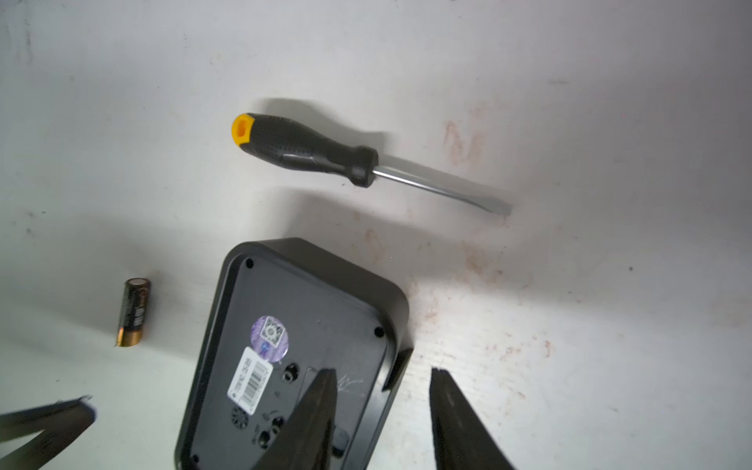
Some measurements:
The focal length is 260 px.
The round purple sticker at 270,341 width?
About 2.3 cm.
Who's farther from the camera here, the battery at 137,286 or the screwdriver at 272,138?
The more distant is the battery.
